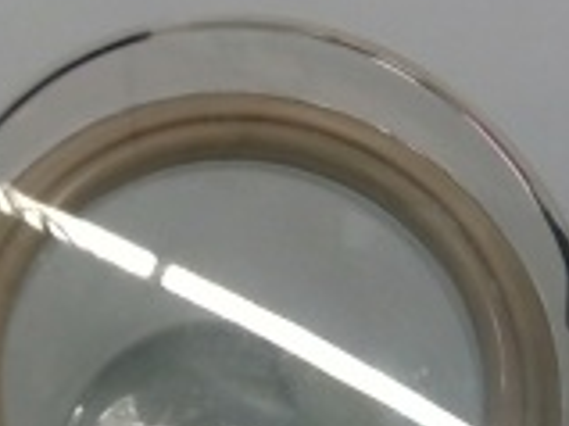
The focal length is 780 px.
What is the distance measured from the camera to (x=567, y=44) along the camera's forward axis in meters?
0.256

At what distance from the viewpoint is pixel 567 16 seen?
0.857ft

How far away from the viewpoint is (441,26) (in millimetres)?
255

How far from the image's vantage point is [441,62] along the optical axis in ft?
0.812

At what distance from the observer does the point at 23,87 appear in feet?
0.756

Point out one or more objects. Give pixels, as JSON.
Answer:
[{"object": "clear glass jar", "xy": [245, 313]}]

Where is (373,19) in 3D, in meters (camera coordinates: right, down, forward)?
(0.028, -0.063, 0.255)

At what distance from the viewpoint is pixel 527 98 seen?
24.4cm

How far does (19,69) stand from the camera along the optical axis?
233 mm

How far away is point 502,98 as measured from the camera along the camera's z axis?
0.796 ft
